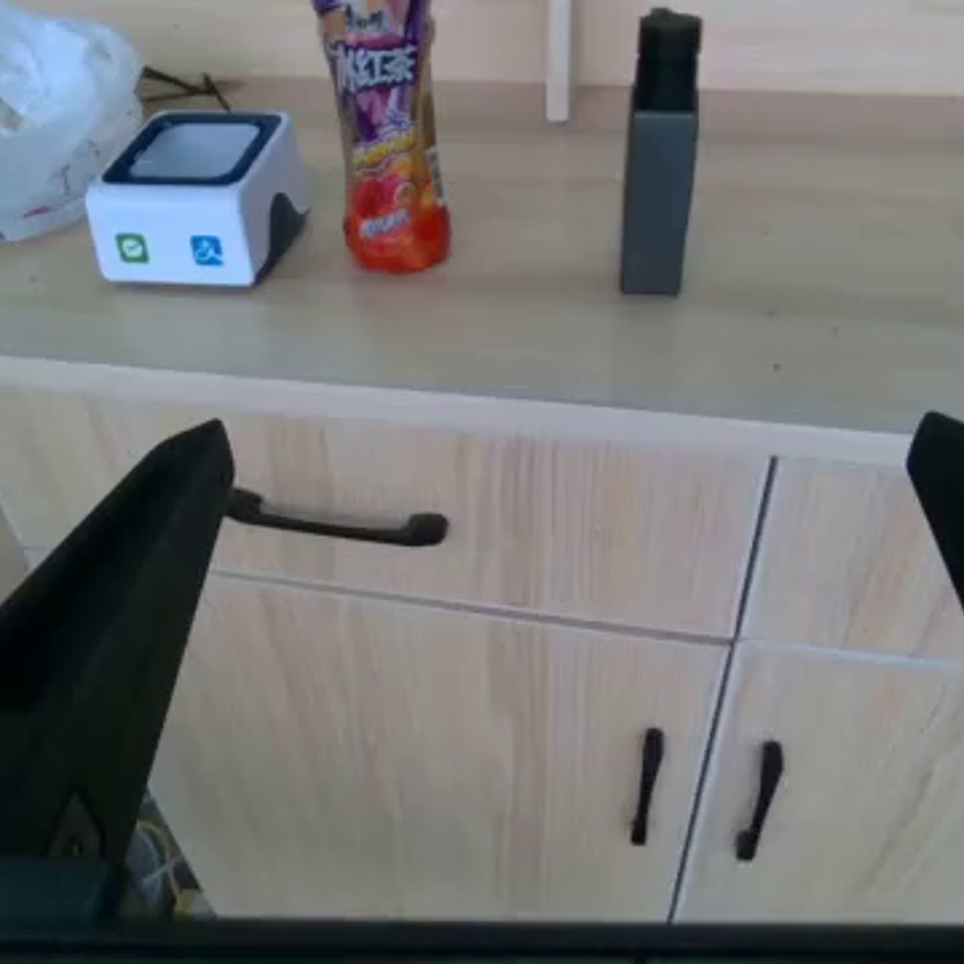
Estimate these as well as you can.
Let's figure out how wide the white scanner box at (199,199) is.
Options: 13 mm | 133 mm | 29 mm | 62 mm
133 mm
what is distance of the white scanner box at (199,199) to the camera
Options: 725 mm | 477 mm | 1102 mm | 1675 mm
477 mm
